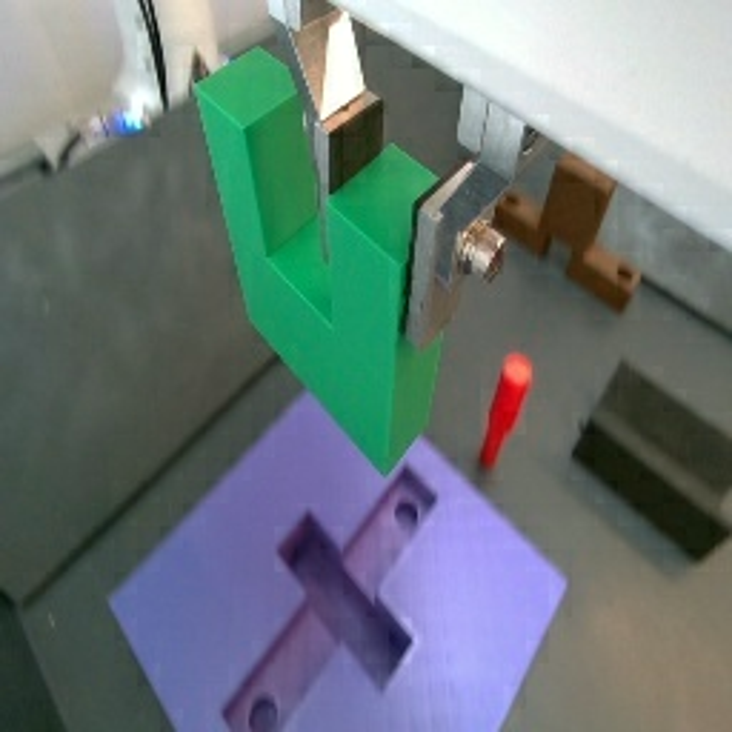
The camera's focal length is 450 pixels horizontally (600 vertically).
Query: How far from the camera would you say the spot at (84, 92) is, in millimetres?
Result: Estimated at 746 mm.
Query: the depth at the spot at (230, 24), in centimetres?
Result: Estimated at 84.6 cm.
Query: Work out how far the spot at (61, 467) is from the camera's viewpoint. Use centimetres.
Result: About 36.5 cm from the camera.
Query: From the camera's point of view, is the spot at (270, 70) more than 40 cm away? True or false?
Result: false
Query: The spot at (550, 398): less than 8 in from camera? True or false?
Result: false
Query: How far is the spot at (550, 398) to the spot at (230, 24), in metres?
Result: Straight line: 0.781 m.
